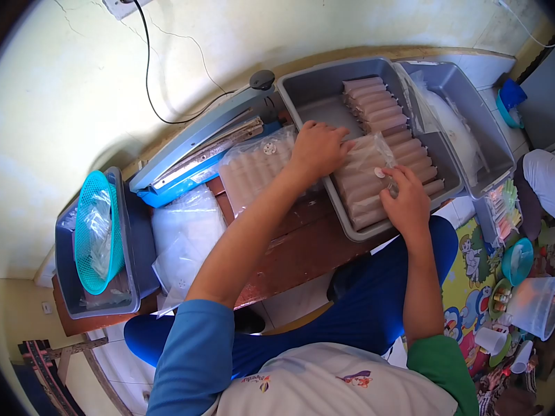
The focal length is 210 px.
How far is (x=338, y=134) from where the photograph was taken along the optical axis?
1.113 feet

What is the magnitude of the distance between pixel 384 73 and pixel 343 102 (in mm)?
150

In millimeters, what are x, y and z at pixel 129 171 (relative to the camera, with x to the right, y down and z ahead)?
(-446, -114, 518)

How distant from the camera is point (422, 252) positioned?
0.29 meters

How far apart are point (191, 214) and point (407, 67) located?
674 mm

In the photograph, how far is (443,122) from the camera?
43.0 centimetres

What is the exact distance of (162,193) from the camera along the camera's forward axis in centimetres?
48.0

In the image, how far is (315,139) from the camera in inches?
13.55

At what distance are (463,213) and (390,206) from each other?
744 millimetres

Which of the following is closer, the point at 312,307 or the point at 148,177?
the point at 148,177

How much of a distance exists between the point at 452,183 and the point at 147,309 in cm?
85.8

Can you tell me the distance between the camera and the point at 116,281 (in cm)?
46.2

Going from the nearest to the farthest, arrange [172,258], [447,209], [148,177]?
[148,177], [172,258], [447,209]

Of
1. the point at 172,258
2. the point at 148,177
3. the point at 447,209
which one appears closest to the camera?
the point at 148,177

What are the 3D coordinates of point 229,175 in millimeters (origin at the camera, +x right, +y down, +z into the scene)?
(-99, -66, 425)

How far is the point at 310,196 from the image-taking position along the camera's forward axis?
18.97 inches

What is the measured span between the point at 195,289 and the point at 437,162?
55.2 cm

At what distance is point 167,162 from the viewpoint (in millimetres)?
409

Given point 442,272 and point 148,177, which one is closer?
point 442,272

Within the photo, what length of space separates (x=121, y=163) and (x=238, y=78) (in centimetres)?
45.3

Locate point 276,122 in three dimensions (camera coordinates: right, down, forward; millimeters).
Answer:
(-4, -186, 438)

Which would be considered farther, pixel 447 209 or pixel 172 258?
pixel 447 209

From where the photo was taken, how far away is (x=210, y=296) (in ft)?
0.90
